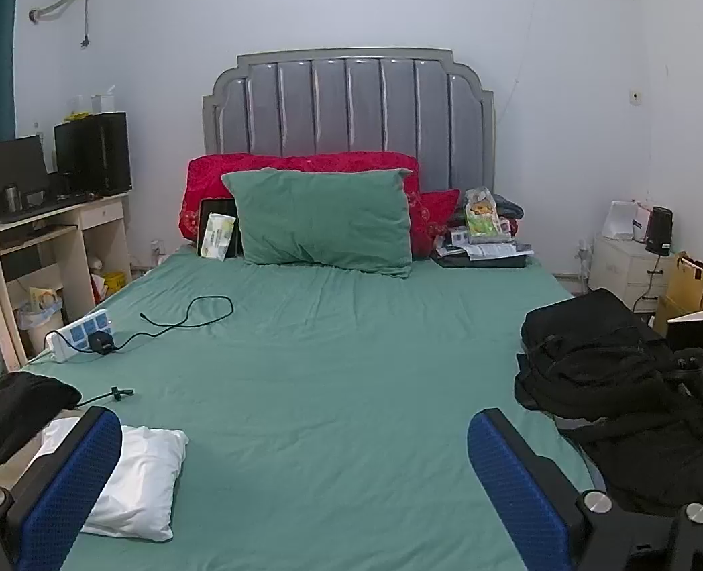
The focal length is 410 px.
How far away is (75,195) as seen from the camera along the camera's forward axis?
1.701 metres

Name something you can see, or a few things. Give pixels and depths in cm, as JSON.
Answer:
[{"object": "bed", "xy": [333, 388], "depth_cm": 75.7}]

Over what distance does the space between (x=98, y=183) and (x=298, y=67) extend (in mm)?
1154

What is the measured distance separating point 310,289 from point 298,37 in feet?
4.454

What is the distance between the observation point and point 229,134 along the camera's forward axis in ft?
6.296

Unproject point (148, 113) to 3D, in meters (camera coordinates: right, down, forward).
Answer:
(-1.064, -0.946, 1.899)

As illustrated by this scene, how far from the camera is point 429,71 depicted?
176.1 cm

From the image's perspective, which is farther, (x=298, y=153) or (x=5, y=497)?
(x=298, y=153)

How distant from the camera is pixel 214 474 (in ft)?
1.744

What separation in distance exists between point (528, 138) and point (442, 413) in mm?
1748

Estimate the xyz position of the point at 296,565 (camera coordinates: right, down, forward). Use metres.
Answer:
(-0.054, 0.325, 0.399)

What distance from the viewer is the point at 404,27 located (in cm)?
174.2

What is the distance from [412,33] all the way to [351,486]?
77.39 inches

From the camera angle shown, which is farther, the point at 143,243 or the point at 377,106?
the point at 143,243

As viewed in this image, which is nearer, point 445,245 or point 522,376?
point 522,376

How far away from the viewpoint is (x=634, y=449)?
471 millimetres

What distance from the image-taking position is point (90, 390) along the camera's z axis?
27.34 inches

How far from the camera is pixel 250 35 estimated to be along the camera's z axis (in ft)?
5.803
